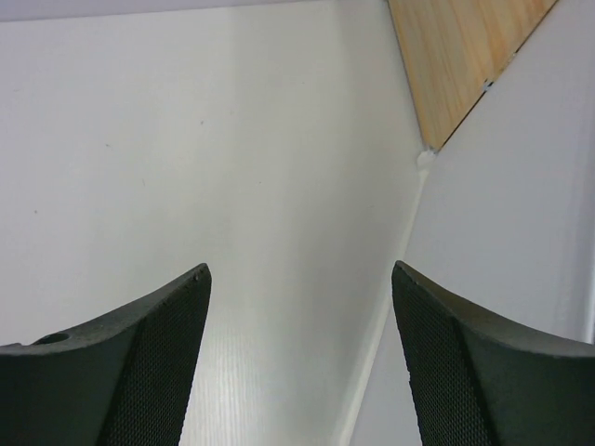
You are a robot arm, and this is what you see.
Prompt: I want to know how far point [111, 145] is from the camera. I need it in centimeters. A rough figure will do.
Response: The depth of point [111, 145] is 49 cm.

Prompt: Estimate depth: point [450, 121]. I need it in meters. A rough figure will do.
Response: The distance from the camera to point [450, 121] is 0.42 m.

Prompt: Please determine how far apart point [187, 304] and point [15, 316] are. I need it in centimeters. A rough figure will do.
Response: The segment joining point [187, 304] and point [15, 316] has a length of 43 cm.

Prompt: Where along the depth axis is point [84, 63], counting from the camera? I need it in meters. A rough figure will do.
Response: Point [84, 63] appears at a camera distance of 0.52 m.

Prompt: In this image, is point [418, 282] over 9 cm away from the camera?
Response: Yes.

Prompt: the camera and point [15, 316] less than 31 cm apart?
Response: No.

